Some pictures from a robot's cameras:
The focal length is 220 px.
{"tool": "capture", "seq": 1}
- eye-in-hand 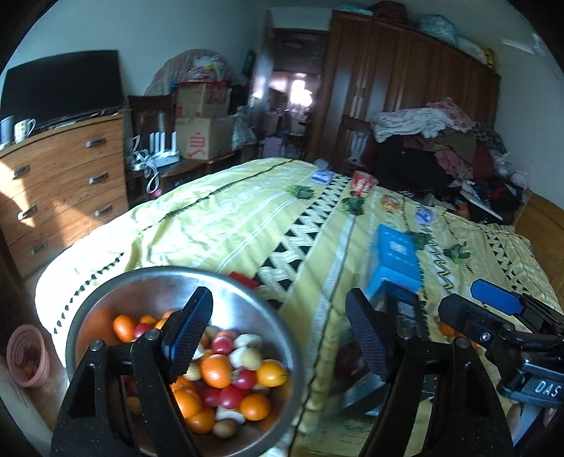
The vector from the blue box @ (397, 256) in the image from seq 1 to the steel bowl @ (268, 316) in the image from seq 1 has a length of 0.232m.
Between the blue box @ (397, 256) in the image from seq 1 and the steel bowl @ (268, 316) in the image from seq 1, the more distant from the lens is the blue box.
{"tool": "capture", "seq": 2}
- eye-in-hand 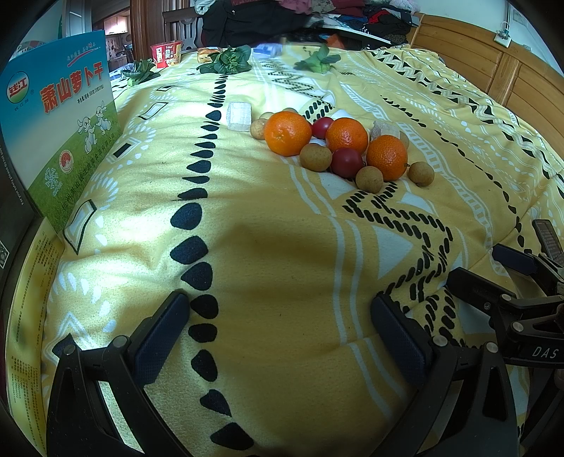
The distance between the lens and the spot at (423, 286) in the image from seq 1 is 0.506m.
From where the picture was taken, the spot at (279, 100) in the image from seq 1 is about 4.647m away.
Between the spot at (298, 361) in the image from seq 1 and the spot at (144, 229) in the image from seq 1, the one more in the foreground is the spot at (298, 361) in the image from seq 1.
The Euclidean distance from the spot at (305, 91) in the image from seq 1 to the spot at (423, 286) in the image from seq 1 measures 5.137m.
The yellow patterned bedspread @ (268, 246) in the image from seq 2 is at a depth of 0.094m.
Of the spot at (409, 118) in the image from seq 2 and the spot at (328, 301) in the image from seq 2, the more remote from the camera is the spot at (409, 118) in the image from seq 2.
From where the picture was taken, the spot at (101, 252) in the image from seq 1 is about 0.355m away.
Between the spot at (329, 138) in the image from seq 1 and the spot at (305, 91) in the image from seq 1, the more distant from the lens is the spot at (305, 91) in the image from seq 1.
